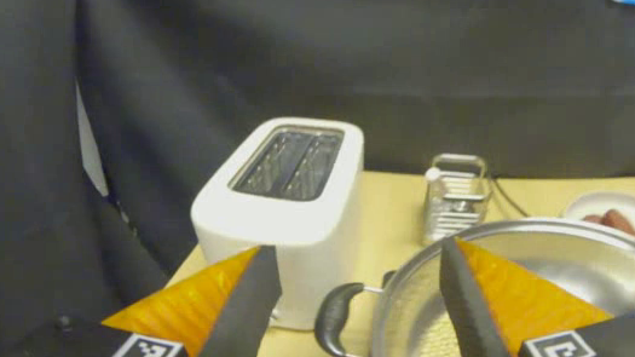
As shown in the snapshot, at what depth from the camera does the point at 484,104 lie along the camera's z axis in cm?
58.5

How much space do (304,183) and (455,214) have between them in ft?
0.81

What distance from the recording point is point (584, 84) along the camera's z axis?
1.723 ft

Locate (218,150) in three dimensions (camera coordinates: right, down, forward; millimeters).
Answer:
(-184, -53, 702)

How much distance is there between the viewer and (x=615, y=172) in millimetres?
605

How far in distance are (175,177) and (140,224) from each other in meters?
0.24

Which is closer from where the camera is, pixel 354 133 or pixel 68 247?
pixel 354 133

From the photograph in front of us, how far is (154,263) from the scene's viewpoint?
84.5 centimetres

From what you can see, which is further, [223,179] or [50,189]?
[50,189]

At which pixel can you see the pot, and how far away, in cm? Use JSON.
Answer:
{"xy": [612, 269], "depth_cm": 28.6}

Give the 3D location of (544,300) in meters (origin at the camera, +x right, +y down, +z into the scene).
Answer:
(0.068, 0.049, 0.101)

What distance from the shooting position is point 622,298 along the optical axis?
26.9cm

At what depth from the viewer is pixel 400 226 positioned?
57.4 cm

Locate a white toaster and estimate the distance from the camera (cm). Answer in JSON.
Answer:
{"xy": [287, 209], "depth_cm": 33.4}

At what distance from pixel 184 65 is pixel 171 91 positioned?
0.190 feet

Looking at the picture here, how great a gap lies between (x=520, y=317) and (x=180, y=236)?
86.1 cm

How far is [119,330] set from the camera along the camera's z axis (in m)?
0.09

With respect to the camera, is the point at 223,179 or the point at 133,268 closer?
the point at 223,179

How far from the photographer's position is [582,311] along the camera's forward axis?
0.09 metres
